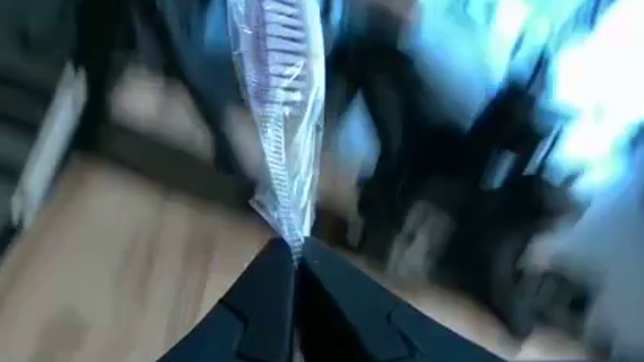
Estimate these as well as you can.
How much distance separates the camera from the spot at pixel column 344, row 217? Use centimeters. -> 66.4 cm
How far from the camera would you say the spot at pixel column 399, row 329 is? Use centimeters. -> 6.7 cm
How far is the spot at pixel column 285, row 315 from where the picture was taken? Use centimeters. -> 7.2 cm
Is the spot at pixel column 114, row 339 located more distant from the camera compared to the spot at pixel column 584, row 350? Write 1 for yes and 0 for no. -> 0
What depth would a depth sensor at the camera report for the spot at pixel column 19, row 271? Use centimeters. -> 43.6 cm
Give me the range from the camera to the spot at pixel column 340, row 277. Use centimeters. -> 8.4 cm
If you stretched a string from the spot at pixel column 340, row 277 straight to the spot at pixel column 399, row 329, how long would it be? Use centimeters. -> 1.8 cm
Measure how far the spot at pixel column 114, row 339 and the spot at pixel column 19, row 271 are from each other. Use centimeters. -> 10.8 cm
